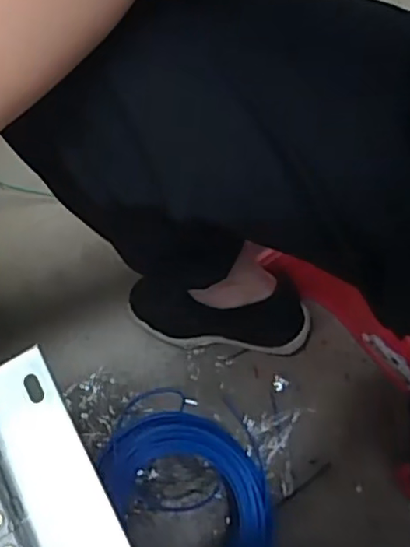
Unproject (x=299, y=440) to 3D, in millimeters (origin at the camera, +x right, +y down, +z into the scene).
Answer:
(117, 213, 858)

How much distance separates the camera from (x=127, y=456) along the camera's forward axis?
0.78m

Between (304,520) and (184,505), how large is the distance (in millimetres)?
154

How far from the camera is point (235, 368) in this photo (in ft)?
2.88

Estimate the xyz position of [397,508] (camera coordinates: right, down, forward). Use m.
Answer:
(0.233, 0.282, 0.846)

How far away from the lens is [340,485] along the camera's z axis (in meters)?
0.85

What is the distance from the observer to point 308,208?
41.1 centimetres

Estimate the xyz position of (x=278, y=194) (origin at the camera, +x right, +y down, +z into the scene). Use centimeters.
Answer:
(4.7, -5.6, 38.9)

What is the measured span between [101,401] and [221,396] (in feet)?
0.55

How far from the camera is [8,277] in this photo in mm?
855

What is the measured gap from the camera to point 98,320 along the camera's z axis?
86.6 centimetres

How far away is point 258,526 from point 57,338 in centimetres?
34.9

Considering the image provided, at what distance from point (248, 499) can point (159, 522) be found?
0.404 ft

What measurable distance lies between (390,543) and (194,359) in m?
0.32

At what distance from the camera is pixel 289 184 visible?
0.39 m

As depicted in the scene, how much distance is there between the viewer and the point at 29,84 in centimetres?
24.9

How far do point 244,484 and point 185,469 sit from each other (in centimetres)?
8.2

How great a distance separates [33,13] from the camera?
0.23 metres
